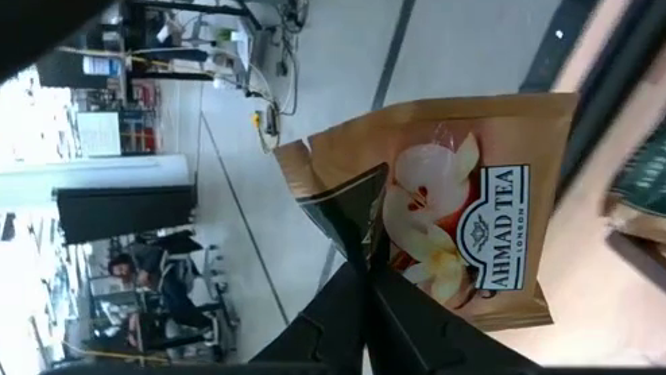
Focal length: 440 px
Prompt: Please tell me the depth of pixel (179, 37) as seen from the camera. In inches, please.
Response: In camera coordinates, pixel (179, 37) has a depth of 146.3 in.

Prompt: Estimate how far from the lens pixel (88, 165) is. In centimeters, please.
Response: Pixel (88, 165) lies at roughly 524.7 cm from the camera.

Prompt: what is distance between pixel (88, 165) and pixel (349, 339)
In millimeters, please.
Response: Pixel (88, 165) and pixel (349, 339) are 5982 mm apart.

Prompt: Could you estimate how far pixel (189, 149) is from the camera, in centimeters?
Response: In camera coordinates, pixel (189, 149) has a depth of 553.4 cm.

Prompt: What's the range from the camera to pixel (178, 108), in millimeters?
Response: In camera coordinates, pixel (178, 108) has a depth of 5711 mm.

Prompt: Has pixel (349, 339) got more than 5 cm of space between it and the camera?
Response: Yep.

